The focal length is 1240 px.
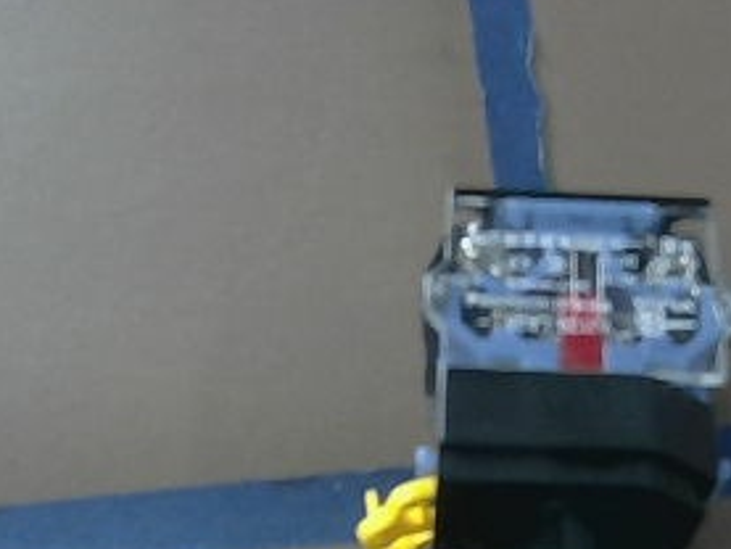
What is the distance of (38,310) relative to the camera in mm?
184

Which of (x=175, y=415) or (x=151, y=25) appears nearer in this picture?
(x=175, y=415)

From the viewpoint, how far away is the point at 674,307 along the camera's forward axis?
14.5 centimetres

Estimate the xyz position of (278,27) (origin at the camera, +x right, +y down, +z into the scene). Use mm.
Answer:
(-14, -40, 205)

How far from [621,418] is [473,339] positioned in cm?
1.9

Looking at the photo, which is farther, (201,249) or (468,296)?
(201,249)

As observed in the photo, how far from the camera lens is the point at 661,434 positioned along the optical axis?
0.14 metres

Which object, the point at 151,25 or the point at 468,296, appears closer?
the point at 468,296

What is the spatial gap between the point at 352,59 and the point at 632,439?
0.09m

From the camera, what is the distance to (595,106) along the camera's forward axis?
7.67 inches

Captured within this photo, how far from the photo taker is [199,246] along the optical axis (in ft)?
0.61

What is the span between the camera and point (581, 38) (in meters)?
0.20

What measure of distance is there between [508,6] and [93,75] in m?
0.07

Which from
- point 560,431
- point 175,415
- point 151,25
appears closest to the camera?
point 560,431

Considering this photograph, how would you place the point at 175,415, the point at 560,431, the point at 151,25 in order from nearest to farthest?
the point at 560,431
the point at 175,415
the point at 151,25

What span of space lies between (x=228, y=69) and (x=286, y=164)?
0.02 metres

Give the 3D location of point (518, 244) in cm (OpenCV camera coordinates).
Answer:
(1.9, -0.4, 15.0)

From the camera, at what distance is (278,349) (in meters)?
0.18

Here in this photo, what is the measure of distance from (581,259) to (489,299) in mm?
13

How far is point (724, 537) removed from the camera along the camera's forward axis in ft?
0.53

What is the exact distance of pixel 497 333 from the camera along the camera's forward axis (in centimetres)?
14.4

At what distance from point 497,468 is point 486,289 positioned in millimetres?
22

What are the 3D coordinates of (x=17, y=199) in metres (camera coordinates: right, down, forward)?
(-0.053, -0.011, 0.193)
